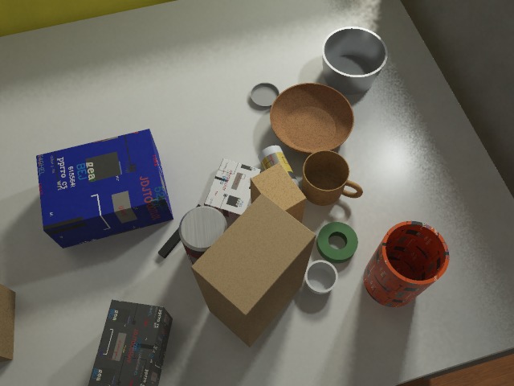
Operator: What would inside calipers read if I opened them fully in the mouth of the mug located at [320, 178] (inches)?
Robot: 3.0
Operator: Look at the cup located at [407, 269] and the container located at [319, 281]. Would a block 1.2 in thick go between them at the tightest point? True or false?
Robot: True.
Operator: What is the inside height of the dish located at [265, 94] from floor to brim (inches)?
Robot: 0.3
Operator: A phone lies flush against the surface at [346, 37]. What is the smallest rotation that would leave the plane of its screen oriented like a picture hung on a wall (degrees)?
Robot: 9
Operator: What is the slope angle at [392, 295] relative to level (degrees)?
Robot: 89
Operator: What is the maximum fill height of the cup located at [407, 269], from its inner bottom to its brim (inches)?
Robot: 5.5
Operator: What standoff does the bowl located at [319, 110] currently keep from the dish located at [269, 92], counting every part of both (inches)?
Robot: 0.8
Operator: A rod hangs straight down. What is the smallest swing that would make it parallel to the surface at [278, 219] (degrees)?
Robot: 90
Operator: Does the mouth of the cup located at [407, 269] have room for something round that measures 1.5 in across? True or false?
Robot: True.
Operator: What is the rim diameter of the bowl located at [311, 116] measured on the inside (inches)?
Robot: 6.0
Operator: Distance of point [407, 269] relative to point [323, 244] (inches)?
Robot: 5.8
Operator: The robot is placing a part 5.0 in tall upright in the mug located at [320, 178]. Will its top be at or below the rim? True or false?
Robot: False.
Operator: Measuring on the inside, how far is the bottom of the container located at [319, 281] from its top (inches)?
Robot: 0.9
